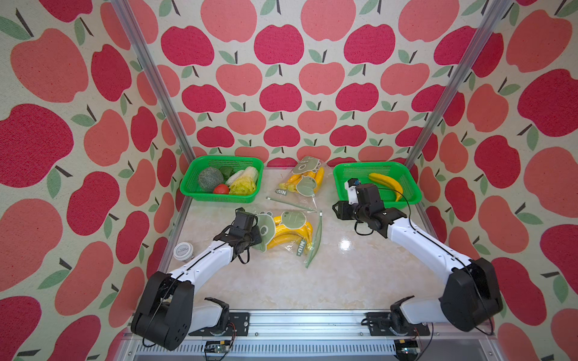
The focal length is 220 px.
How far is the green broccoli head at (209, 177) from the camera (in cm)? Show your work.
Edge pixels: (201, 169), (217, 185)
True span ≈ 10.4 cm
Span in the image = sqrt((217 - 201)^2 + (185 - 169)^2) = 23 px
Depth = focal length * true span / span in the image = 220 * 10.4 / 23 = 99.5 cm
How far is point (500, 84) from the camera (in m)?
0.713
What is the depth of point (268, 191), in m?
1.132
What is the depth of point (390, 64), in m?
0.870
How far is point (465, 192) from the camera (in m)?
0.832
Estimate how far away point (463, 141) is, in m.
0.865
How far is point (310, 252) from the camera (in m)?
0.856
